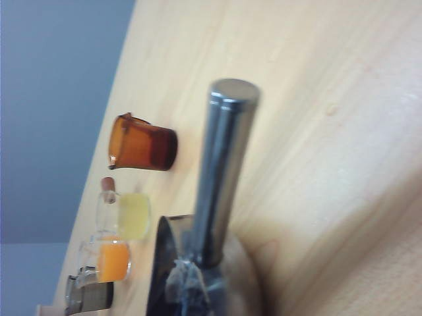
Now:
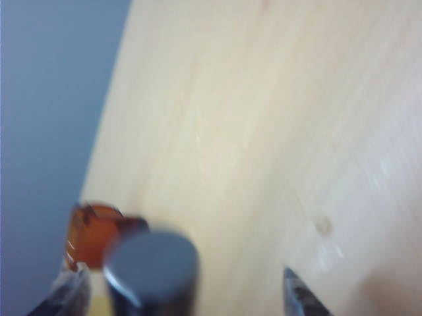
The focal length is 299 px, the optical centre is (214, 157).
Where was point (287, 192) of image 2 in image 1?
[306, 91]
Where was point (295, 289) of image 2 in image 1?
on the gripper
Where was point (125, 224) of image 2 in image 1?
[159, 134]
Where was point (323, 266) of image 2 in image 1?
[328, 139]
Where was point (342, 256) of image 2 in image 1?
[342, 129]
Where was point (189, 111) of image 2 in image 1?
[220, 33]
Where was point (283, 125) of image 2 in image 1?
[307, 38]
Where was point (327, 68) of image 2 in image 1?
out of view
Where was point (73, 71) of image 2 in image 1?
out of view
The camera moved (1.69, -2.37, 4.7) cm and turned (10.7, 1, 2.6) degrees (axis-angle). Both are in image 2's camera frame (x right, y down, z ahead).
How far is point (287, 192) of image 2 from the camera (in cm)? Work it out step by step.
Match in image 1: (306, 91)
Lens distortion: small
With the camera's turn undone = (306, 91) rotated by (-10.7, -1, -2.6) degrees = (296, 144)
Disparity in y = 144 - 192 = -48 px
Pixels from centre = 144 - 157 = -13 px
Depth = (focal length · move down - pixels from centre · move ahead) / disparity = (299 · (-2.37) - (-13) · 4.7) / (-48) = (-708.63 - (-61.1)) / (-48) = -647.53 / (-48) = 13.5 cm
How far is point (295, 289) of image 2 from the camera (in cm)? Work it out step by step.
Match in image 1: it moves with the camera, so can't triangulate
Depth ≈ 8.6 cm
